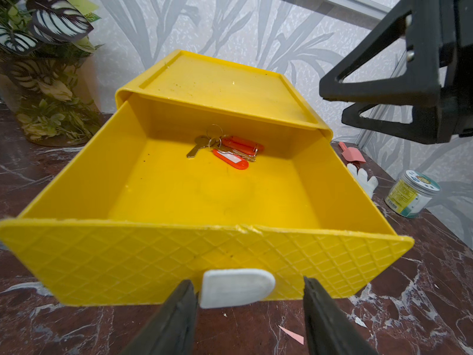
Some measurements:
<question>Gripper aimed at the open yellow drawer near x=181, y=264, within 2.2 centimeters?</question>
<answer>No.</answer>
